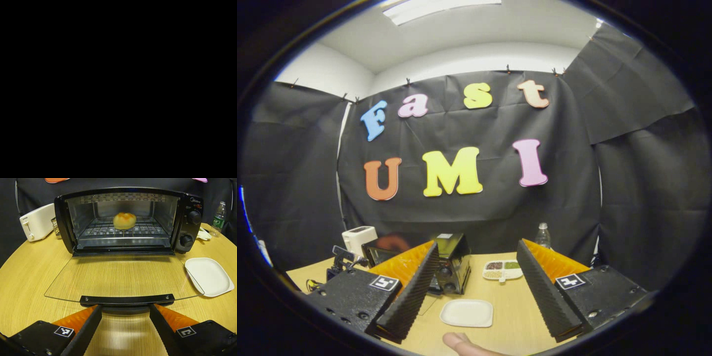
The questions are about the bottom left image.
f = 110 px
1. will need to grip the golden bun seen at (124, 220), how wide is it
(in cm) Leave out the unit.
6.3
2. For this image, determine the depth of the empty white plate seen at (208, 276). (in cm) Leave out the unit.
20.9
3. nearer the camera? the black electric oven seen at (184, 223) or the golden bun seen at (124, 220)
black electric oven
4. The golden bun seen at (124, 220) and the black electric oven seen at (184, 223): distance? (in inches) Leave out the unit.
5.9
